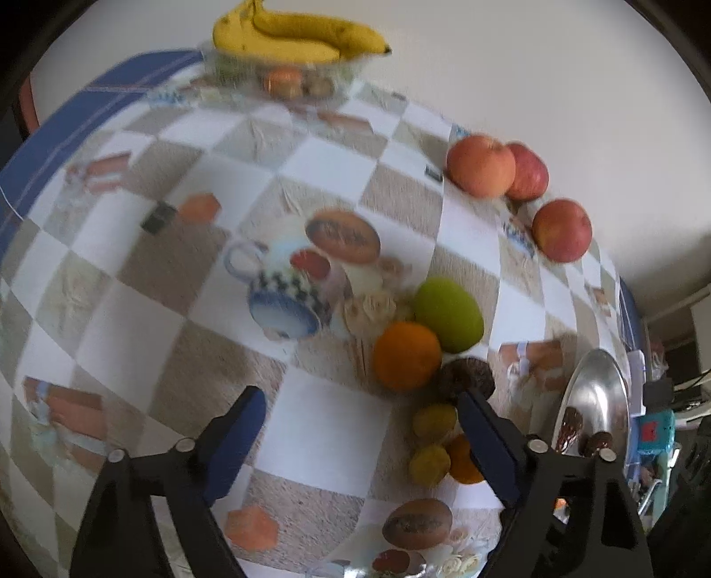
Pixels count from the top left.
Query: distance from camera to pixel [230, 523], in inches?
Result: about 4.0 in
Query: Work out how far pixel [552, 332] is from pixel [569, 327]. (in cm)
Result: about 3.8 cm
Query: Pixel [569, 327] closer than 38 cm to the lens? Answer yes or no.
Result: yes
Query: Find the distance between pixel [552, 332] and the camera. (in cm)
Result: about 21.5 cm
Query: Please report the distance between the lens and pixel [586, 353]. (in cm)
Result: about 18.8 cm
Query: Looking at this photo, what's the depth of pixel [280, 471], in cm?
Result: about 12.3 cm
